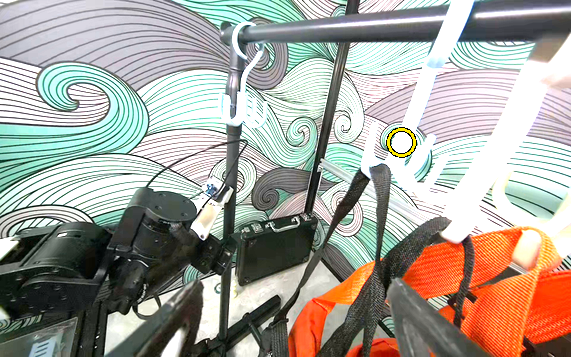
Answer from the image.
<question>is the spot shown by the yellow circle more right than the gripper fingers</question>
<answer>yes</answer>
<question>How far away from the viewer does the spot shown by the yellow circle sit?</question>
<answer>Around 17.2 centimetres.</answer>
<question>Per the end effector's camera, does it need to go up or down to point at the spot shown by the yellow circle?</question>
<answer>Go up to aim at the spot shown by the yellow circle.</answer>
